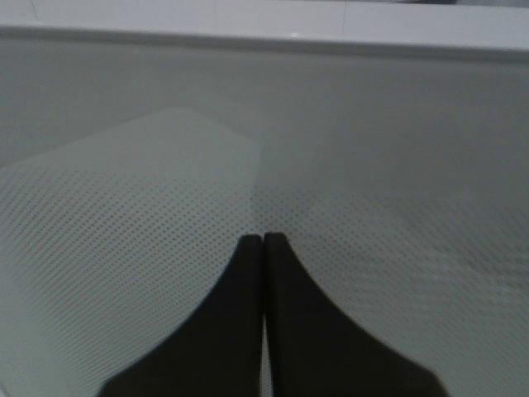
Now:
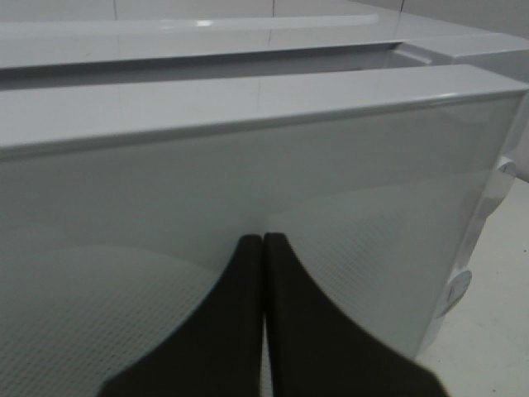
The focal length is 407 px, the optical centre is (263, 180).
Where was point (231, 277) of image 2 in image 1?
on the gripper
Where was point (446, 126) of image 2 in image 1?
out of view
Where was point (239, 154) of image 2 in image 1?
out of view
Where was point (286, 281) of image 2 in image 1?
on the gripper
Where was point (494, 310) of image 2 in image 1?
out of view
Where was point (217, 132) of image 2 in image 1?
out of view
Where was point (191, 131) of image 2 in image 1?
out of view
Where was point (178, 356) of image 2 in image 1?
on the gripper
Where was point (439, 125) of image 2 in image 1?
out of view
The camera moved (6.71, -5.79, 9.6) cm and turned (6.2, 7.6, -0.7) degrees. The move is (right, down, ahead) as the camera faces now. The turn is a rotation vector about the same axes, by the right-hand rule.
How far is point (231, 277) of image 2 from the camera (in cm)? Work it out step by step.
Match in image 1: it moves with the camera, so can't triangulate
Estimated depth ≈ 9.2 cm
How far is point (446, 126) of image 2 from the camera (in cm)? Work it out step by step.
Match in image 1: out of view, so can't triangulate
Estimated depth ≈ 14.3 cm
